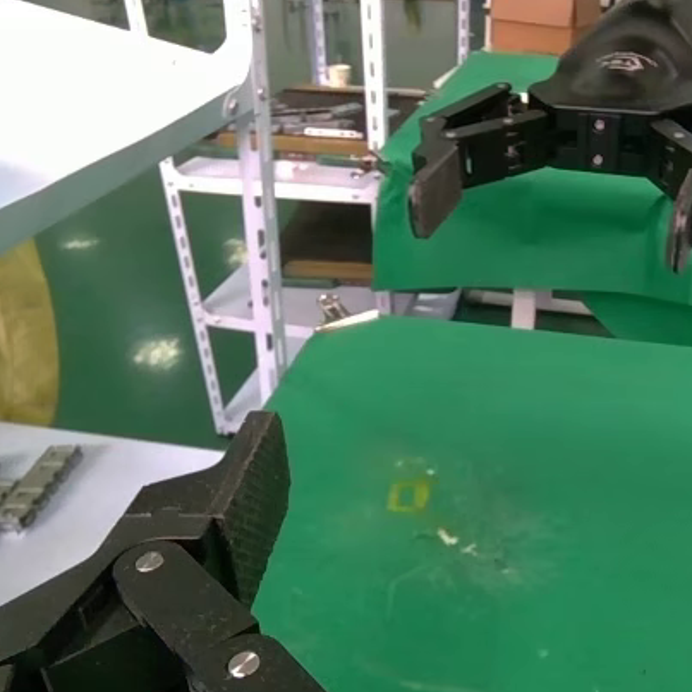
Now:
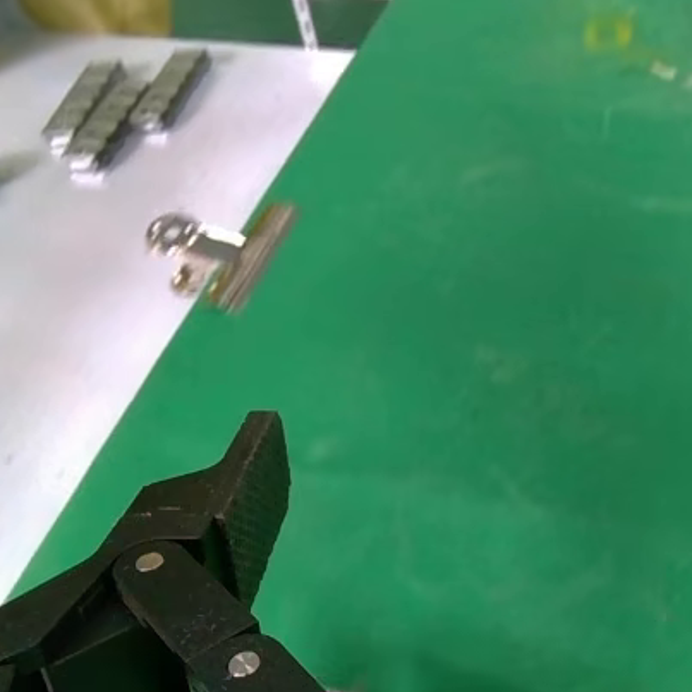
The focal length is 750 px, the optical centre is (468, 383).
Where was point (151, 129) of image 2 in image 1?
[10, 528]
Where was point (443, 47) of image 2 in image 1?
hidden
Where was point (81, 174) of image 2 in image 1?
out of view
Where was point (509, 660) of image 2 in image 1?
out of view
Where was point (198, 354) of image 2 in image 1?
out of view
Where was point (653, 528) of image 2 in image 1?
out of view
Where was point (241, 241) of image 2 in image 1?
out of view
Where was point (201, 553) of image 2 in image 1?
on the gripper
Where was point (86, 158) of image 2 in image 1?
out of view
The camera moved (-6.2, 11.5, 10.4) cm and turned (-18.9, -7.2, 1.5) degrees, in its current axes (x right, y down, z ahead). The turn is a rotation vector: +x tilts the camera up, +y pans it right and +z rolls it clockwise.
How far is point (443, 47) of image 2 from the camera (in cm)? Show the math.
In image 1: hidden, so can't triangulate
Estimated depth: about 46.5 cm
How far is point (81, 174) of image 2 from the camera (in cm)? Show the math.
In image 1: out of view, so can't triangulate
Estimated depth: about 56.3 cm
